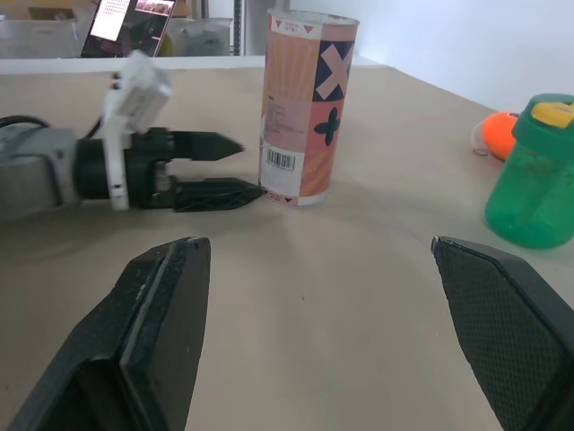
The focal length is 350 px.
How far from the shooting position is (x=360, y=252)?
0.835 feet

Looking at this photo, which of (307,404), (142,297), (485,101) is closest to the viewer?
(142,297)

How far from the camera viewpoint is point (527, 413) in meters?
0.063

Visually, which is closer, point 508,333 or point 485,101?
point 508,333

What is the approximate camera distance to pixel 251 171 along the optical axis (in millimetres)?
334

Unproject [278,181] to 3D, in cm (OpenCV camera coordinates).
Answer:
(-0.9, -3.0, 29.8)

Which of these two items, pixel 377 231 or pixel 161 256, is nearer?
pixel 161 256

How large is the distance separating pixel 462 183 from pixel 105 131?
1.059ft

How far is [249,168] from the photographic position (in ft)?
1.112

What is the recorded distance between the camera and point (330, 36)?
0.750 feet

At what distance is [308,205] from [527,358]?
0.241m

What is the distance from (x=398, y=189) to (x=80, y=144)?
0.268 metres

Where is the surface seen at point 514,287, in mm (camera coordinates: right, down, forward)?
(44, 14, 67)

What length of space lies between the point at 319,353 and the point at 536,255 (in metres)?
0.202

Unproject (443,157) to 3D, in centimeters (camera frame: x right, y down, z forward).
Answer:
(17.6, -6.8, 39.7)

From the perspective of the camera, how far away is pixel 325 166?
0.286 meters

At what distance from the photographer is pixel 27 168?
0.216m

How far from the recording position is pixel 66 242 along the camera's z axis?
234 millimetres

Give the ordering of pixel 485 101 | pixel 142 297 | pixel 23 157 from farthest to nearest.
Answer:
pixel 485 101 > pixel 23 157 > pixel 142 297

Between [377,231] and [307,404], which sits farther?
[377,231]

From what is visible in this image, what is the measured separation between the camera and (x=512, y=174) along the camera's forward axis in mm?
276

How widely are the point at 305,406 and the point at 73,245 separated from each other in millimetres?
182

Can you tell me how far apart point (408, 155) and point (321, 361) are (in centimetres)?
28.3
